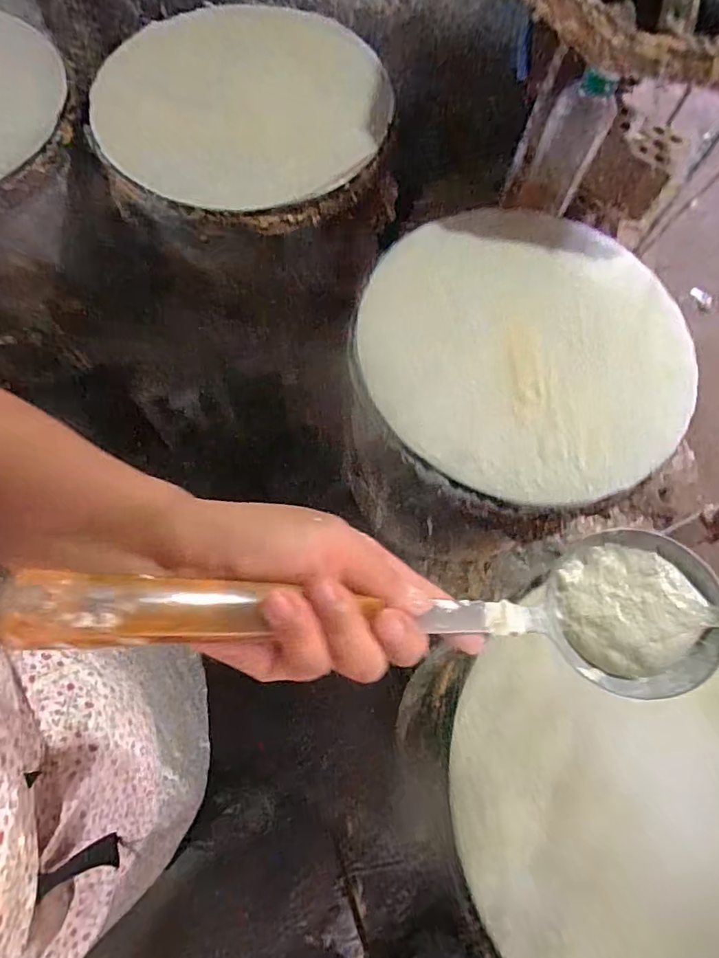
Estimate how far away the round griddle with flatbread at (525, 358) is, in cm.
58.5
